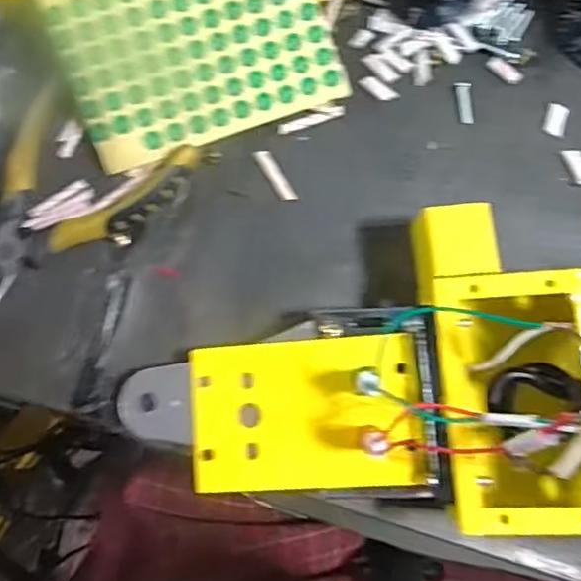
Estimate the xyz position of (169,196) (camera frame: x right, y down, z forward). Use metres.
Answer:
(-0.061, -0.047, 0.289)

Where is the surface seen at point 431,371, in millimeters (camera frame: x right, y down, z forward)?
(56, 31, 257)

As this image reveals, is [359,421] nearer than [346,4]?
Yes

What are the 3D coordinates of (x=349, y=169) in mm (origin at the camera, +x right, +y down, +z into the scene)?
(29, -63, 303)

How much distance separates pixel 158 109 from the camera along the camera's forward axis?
28.9 cm

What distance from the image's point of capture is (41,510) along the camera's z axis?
0.981m

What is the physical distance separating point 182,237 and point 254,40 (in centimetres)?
10.7

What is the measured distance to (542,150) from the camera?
1.023ft

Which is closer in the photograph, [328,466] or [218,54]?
[328,466]

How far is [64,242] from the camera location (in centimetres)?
28.1

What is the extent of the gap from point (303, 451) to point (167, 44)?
0.201m

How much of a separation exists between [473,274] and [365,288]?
5.4 cm

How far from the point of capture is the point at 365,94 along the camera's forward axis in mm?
309

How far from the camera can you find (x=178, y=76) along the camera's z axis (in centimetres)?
28.7

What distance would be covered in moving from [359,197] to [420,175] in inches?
1.35

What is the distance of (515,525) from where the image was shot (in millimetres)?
246

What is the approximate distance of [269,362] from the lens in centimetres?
27.0

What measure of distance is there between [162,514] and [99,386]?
0.478 feet

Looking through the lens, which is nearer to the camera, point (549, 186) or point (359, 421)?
point (359, 421)

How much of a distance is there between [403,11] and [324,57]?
0.055 m

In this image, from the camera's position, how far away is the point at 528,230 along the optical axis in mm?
311
